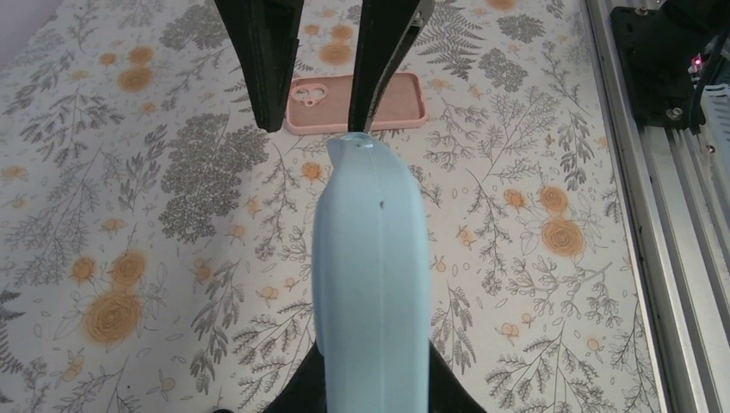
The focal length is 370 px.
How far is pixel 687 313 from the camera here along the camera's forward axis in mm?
314

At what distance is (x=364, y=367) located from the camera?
0.070 m

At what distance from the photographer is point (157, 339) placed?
0.298m

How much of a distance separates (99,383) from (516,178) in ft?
1.325

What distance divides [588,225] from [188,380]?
374mm

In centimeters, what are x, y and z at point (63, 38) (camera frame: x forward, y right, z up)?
(46.5, -38.3, 21.1)

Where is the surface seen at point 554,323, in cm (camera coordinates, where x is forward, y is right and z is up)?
(31.0, 15.8, -9.9)

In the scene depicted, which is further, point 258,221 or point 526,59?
point 526,59

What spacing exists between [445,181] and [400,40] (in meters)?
0.242

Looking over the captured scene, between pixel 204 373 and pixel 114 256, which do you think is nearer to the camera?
pixel 204 373

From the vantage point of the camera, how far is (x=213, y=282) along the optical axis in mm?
322

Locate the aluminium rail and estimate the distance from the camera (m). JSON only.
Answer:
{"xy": [654, 215], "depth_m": 0.357}

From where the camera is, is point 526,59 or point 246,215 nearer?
point 246,215

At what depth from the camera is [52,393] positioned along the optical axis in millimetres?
279

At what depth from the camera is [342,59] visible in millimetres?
455

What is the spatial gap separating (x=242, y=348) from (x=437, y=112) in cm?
30.7

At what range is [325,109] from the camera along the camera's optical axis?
0.412 meters

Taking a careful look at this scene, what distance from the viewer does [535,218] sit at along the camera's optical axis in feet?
1.168
